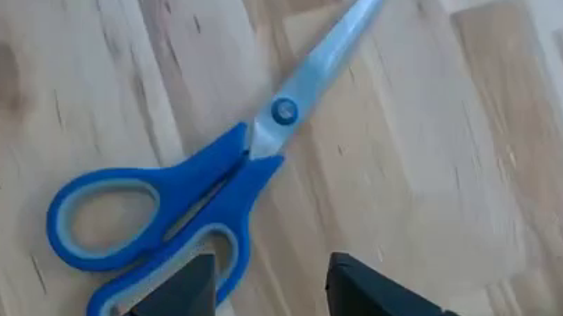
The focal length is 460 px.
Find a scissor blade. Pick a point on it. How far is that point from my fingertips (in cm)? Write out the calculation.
Where the fingertips would meet: pixel (279, 274), depth ≈ 10.9 cm
Scissor blade: pixel (287, 110), depth ≈ 18.8 cm
Forward = object depth − fingertip depth = 18.8 − 10.9 = 7.9 cm
Right of the fingertips ≈ 1.1 cm
Down from the fingertips ≈ -5.4 cm
Total distance = √(forward² + right² + down²) = √(7.9² + 1.1² + (-5.4)²) = 9.6 cm
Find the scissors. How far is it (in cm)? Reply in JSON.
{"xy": [224, 174], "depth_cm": 18.5}
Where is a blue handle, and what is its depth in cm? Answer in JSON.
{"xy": [221, 217], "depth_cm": 18.1}
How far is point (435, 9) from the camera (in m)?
0.20
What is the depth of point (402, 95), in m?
0.20
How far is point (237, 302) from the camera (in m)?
0.19
